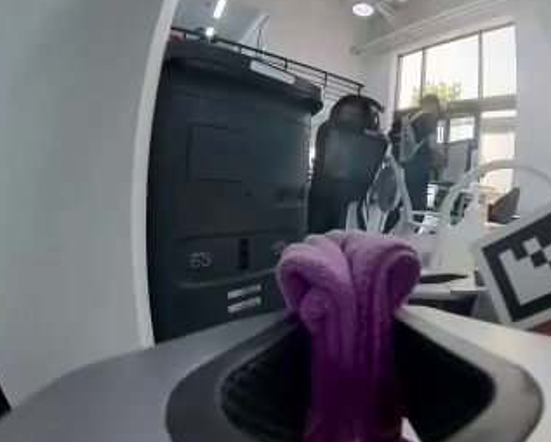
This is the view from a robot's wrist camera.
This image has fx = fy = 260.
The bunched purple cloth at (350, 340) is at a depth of 9 cm.
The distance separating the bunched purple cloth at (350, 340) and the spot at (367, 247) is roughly 3 cm.
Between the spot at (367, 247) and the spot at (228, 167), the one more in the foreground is the spot at (367, 247).
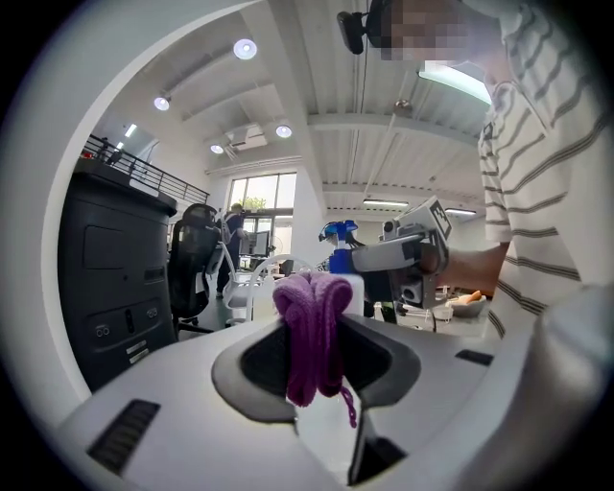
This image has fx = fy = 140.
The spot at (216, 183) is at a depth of 540 cm.
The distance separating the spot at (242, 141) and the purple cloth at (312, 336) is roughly 564 cm.
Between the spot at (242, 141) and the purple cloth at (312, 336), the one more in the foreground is the purple cloth at (312, 336).
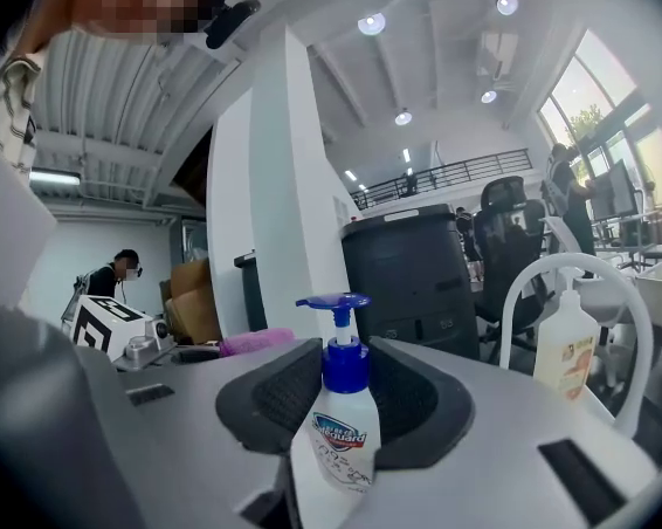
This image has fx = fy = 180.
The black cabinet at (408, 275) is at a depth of 65 cm.
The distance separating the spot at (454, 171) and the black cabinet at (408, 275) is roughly 572 cm.
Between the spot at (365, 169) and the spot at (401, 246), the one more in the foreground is the spot at (401, 246).
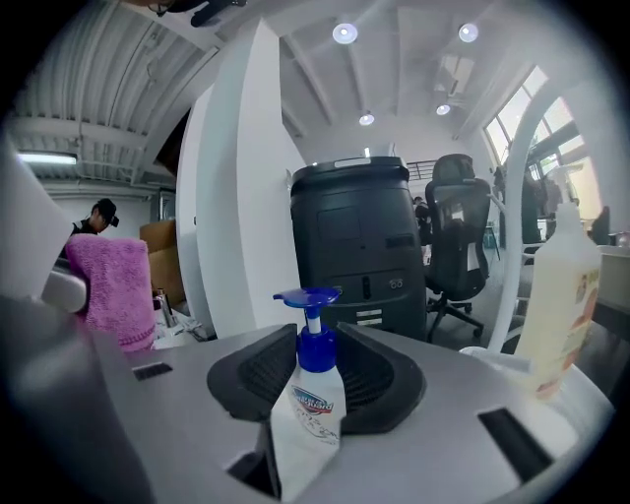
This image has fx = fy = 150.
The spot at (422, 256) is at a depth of 54 cm.
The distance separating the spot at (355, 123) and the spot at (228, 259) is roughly 607 cm.
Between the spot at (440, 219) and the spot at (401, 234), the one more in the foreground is the spot at (401, 234).
